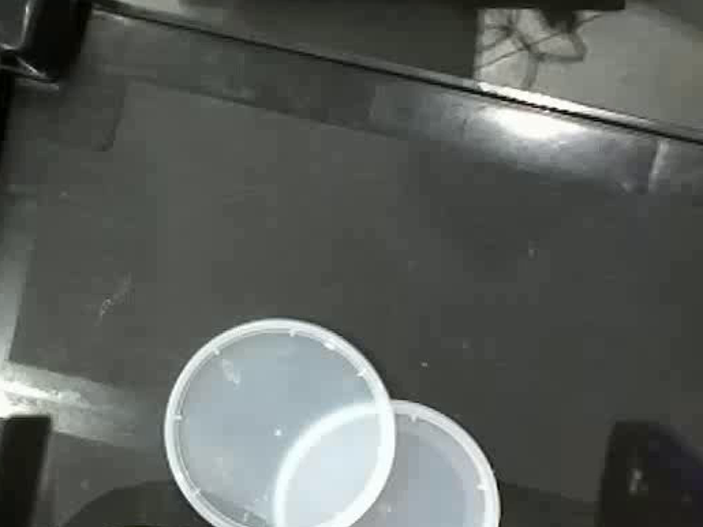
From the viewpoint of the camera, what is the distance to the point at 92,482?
0.530 m

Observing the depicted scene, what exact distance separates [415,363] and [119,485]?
0.173m

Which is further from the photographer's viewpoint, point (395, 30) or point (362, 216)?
point (395, 30)

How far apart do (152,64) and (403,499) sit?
0.267 meters

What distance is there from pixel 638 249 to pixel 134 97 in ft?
0.886

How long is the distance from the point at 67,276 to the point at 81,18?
5.26 inches

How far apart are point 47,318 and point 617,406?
0.305 metres

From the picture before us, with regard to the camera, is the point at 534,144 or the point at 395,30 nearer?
the point at 534,144

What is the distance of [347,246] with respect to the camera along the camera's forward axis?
1.767 feet

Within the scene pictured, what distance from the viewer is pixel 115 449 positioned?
0.531m

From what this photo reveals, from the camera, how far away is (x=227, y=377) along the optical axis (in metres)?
0.534

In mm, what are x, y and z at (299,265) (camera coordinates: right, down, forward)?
(-28, 1, 536)

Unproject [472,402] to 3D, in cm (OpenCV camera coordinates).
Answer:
(6.3, 7.4, 55.1)

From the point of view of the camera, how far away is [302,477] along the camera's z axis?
54.0 centimetres

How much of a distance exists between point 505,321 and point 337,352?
0.088 meters

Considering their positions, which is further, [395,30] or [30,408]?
[395,30]

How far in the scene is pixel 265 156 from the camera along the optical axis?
530 millimetres

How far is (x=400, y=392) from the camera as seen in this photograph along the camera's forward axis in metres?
0.547

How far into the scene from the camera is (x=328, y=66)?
530mm

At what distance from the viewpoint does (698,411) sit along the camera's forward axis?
1.850 feet

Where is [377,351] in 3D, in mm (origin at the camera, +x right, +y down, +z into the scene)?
(13, 47, 544)
